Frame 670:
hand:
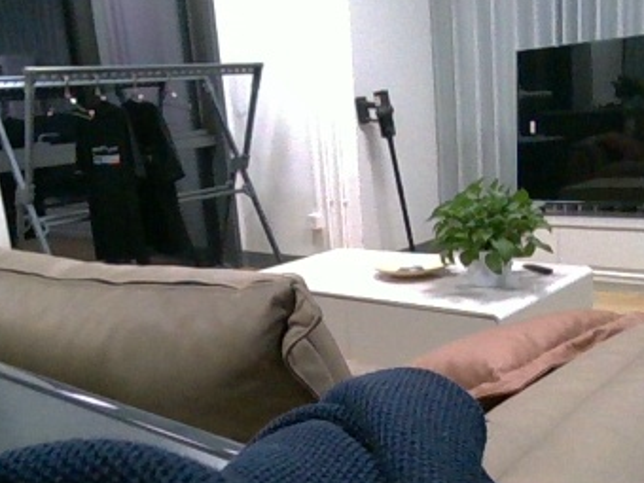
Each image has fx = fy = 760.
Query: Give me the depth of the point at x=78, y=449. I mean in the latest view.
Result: 2.6 inches.
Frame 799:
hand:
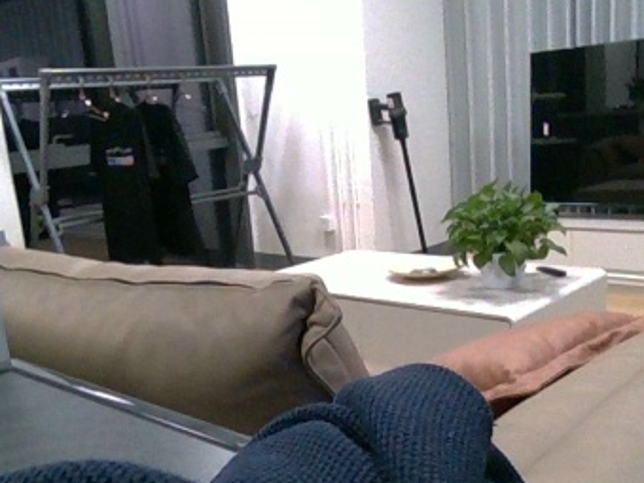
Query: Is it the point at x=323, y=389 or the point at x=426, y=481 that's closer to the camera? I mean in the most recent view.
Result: The point at x=426, y=481.
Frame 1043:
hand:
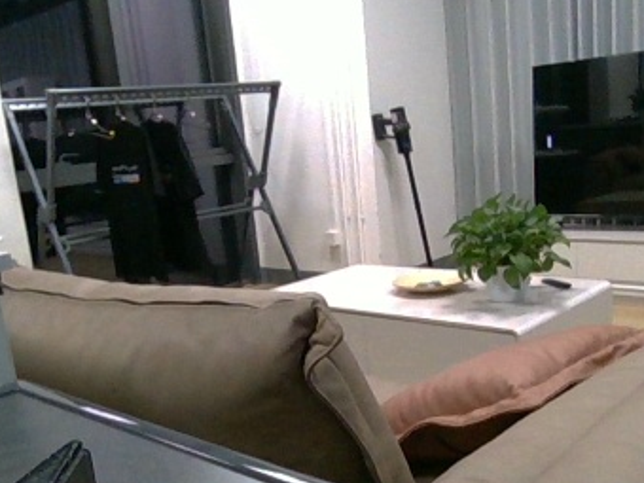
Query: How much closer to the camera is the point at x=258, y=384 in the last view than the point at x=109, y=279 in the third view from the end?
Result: 7.1 inches.
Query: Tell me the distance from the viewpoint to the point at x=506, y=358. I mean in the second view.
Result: 46.7 inches.
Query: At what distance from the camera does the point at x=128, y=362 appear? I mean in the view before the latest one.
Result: 33.1 inches.
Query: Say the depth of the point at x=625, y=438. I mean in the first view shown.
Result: 28.2 inches.
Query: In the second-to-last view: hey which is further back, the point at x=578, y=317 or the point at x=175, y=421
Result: The point at x=578, y=317.
